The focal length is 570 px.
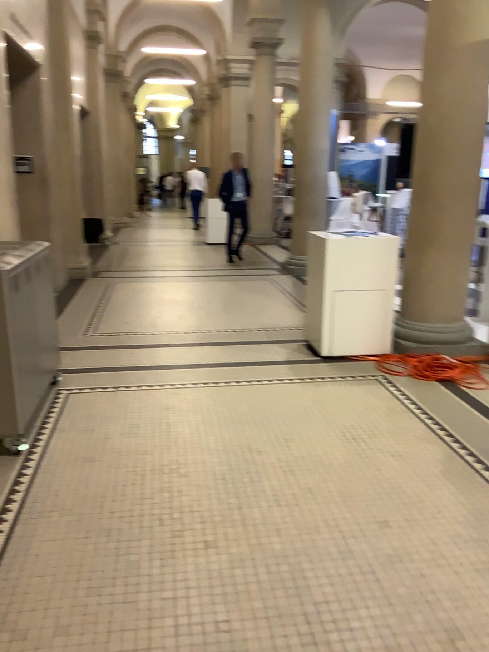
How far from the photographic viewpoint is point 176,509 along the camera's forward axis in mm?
2556

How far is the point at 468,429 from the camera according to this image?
3.40 meters

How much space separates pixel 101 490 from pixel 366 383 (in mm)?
2165

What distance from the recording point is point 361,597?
2040 millimetres

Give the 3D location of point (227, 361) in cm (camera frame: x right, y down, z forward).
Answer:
(-14, 29, 459)

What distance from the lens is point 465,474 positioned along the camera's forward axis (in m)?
2.88

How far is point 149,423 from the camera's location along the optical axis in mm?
3439

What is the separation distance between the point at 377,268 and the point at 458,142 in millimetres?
1121

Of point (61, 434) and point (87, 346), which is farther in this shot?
point (87, 346)

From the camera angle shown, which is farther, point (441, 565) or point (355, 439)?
point (355, 439)

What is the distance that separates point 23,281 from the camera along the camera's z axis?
3.39 metres

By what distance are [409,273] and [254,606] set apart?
338 cm

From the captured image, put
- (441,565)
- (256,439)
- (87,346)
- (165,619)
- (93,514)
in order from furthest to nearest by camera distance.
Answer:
(87,346), (256,439), (93,514), (441,565), (165,619)

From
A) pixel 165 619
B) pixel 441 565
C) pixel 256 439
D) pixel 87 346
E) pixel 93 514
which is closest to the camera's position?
pixel 165 619

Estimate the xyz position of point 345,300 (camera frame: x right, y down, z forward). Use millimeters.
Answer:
(816, -207, 4620)

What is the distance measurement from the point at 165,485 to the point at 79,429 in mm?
852

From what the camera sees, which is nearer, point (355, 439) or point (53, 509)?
point (53, 509)

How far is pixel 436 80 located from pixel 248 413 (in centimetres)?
291

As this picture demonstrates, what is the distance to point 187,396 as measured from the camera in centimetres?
387

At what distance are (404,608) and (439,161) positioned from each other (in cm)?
347

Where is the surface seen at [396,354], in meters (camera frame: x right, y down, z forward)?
(1.27, 0.24, 4.78)

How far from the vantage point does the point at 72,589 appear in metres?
2.05

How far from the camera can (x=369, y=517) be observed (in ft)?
8.25
